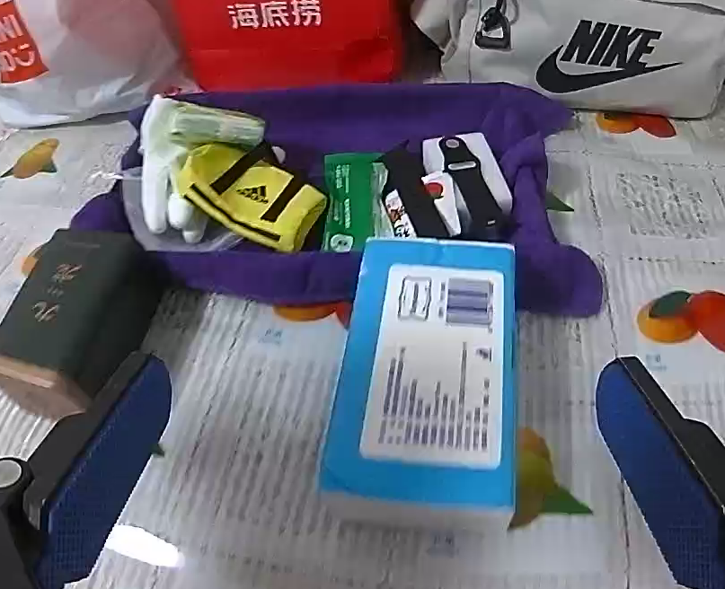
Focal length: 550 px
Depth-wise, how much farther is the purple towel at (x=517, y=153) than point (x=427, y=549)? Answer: That's about 12 cm.
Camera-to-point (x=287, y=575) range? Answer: 27 cm or so.
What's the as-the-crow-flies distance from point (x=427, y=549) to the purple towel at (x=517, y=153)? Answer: Roughly 28 cm in a straight line.
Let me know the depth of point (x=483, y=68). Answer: About 47 cm from the camera.
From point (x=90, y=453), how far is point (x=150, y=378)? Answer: Roughly 3 cm in a straight line.
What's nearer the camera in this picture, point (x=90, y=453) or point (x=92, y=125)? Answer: Point (x=90, y=453) is closer to the camera.
